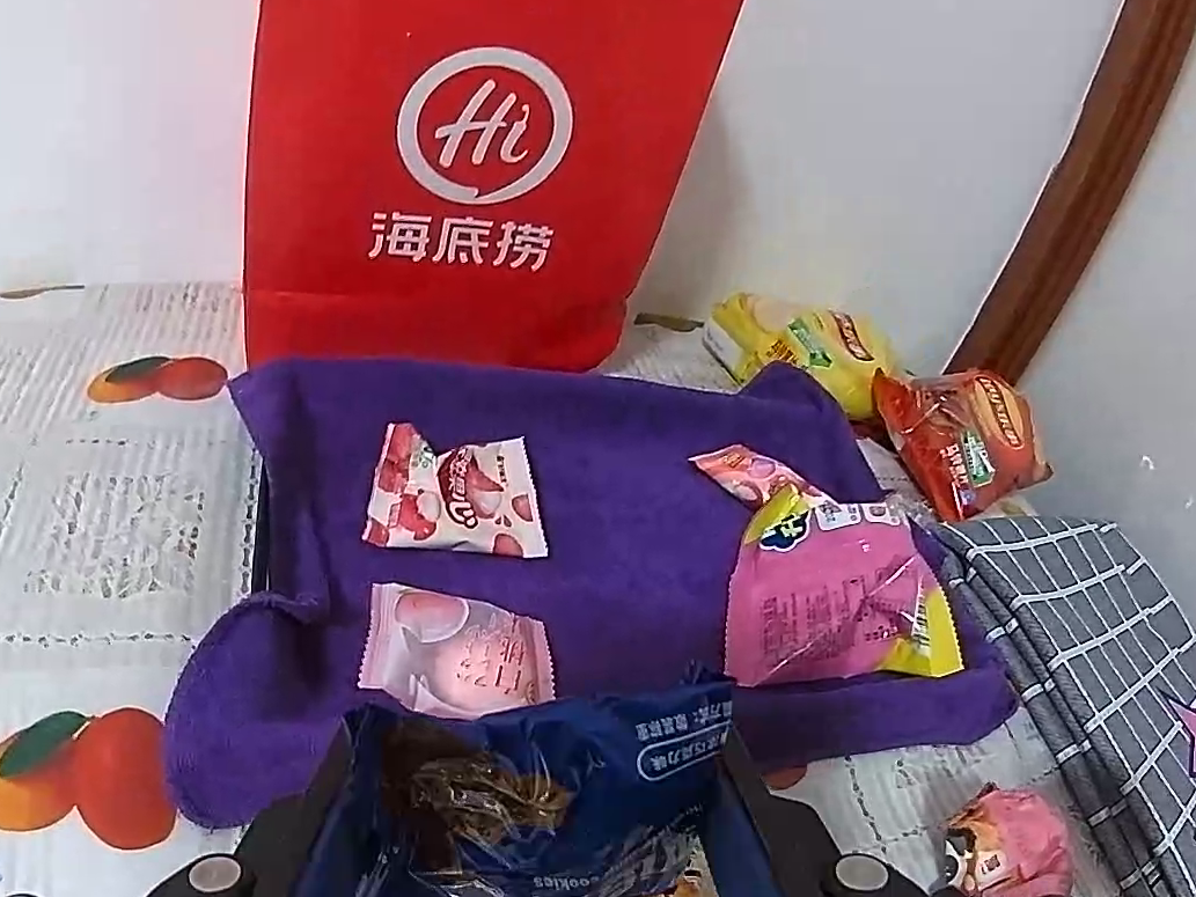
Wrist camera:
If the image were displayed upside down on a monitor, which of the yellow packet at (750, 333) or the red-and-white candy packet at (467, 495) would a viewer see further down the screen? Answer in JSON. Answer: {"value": "the yellow packet"}
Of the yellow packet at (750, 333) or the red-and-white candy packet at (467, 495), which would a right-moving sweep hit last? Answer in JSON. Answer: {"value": "the yellow packet"}
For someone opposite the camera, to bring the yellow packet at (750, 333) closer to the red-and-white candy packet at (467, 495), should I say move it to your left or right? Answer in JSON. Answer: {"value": "right"}
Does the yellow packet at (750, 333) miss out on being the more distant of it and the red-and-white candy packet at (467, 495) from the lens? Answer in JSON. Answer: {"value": "no"}
